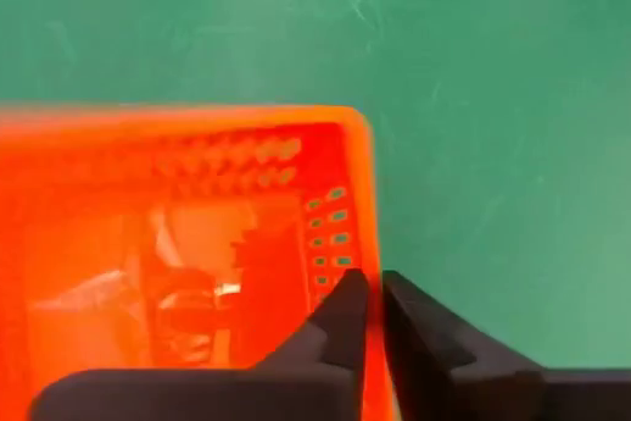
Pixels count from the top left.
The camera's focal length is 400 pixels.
**Tell me the gap between the fingertips and the red-orange basket at (102, 200). (in centimeters) Reply in plain English.**
The fingertips are 10.1 cm from the red-orange basket at (102, 200).

